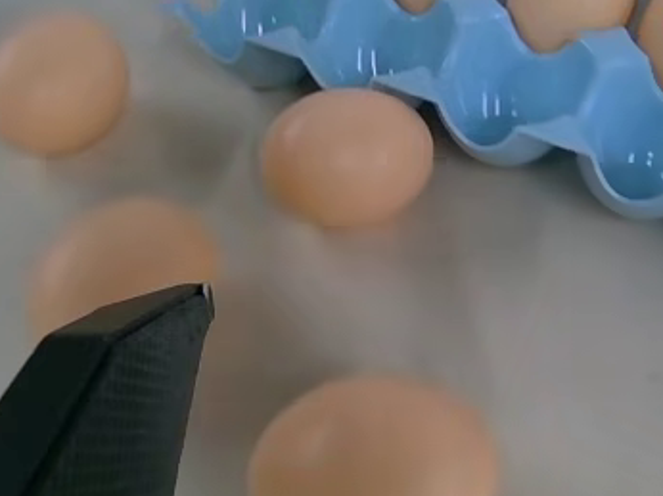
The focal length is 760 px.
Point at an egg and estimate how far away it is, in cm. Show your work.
Position in the image: (372, 477)
Endpoints: (250, 479), (497, 479)
Span in the image = 497 - 250 = 247 px
Real span ≈ 4.9 cm
Distance from the camera = focal length × real span / span in the image = 760 × 4.9 / 247 = 15.1 cm
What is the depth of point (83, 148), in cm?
23.4
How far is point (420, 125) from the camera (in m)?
0.220
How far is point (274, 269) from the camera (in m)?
0.218
